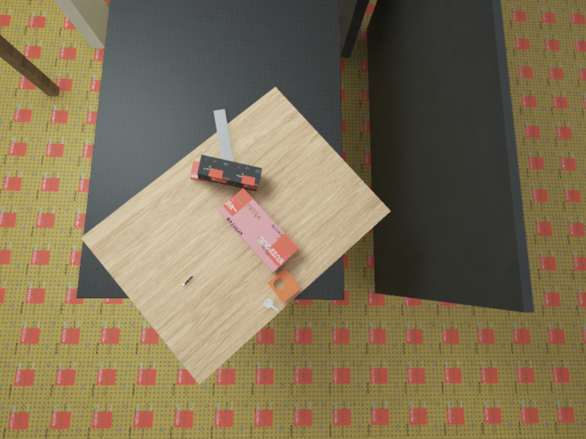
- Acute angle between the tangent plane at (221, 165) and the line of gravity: 80°
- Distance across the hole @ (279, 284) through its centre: 0.027 m
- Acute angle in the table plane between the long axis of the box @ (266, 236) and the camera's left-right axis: 47°
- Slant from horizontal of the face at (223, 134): 0°
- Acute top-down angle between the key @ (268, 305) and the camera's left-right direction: 38°
